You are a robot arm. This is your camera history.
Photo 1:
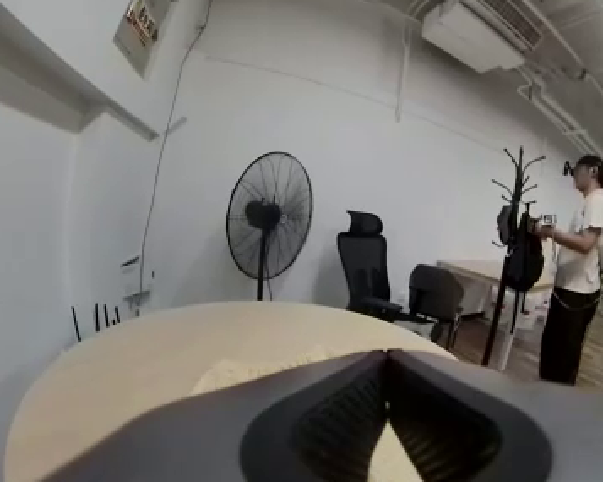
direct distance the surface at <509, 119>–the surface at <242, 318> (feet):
11.3
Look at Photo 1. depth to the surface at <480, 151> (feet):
7.1
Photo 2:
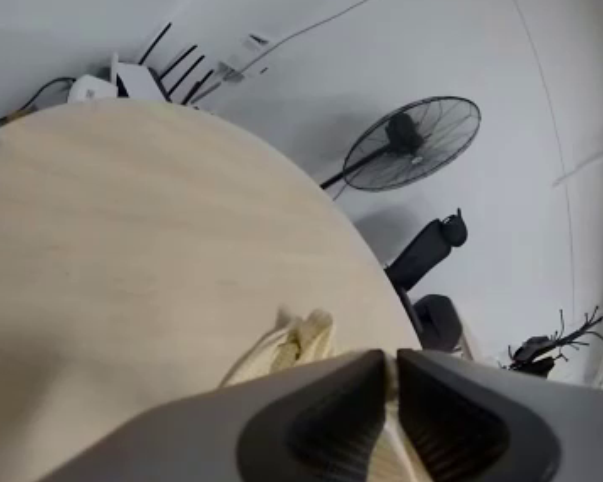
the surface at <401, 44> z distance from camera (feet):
3.6
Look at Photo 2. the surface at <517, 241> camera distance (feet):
5.4
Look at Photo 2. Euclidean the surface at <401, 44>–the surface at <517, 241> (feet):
5.9
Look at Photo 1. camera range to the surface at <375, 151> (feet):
6.5
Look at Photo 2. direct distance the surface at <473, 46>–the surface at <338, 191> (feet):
4.1
